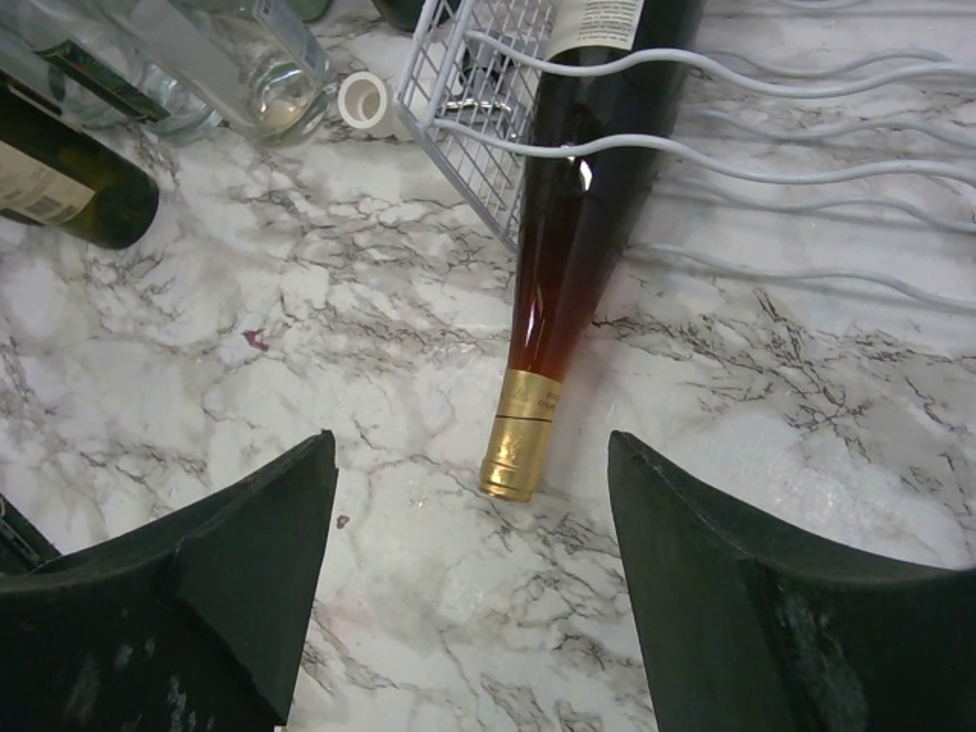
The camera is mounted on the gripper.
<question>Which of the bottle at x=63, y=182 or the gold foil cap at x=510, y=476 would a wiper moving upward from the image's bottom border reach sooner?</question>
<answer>the gold foil cap</answer>
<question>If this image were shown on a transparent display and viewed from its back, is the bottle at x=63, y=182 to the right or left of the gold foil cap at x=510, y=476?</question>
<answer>right</answer>
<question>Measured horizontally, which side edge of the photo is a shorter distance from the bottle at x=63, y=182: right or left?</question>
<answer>left</answer>
